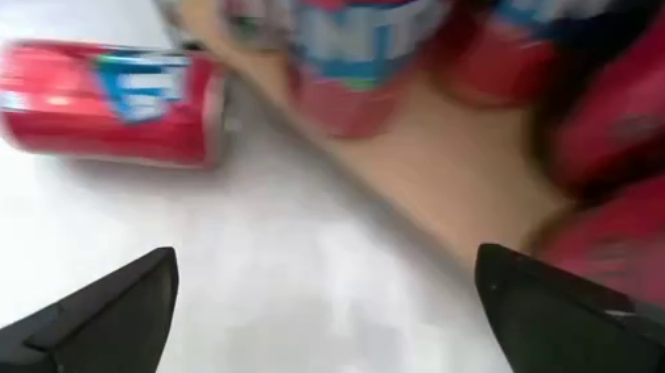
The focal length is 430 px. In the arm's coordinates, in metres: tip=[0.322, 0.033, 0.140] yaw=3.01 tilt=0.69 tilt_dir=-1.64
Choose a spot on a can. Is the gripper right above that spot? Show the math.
Can: pixel (354, 96)
Going straight down, the gripper lands at: (315, 319)
Error right in the picture ≈ 0.017 m
Error up in the picture ≈ 0.081 m
Picture right, in the arm's axes = (cos(yaw), sin(yaw)) = (cos(3.01), sin(3.01)) = (-0.991, 0.131)
Picture up, in the arm's axes = (-sin(yaw), cos(yaw)) = (-0.131, -0.991)
Move = error right · picture right + error up · picture up = 0.017 · (-0.991, 0.131) + 0.081 · (-0.131, -0.991) = (-0.027, -0.078) m
Target = tip + move = (0.322, 0.033) + (-0.027, -0.078) = (0.295, -0.045) m
Length of the move = √((-0.027)² + (-0.078)²) = 0.083 m
Lined up (within 0.02 m)? 0.083 ≥ 0.02, so no
